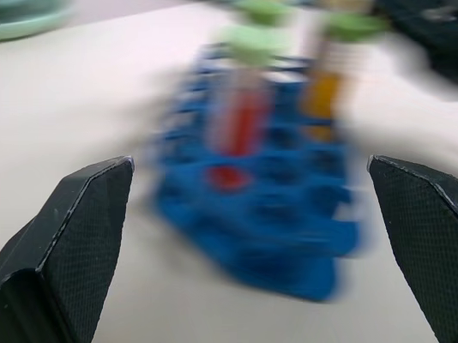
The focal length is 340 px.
Does the green cap near (253, 45) fit in 81 mm of space side to side? Answer yes or no.
Answer: yes
Find the distance between the green cap near (253, 45) and the camera.
Answer: about 188 mm
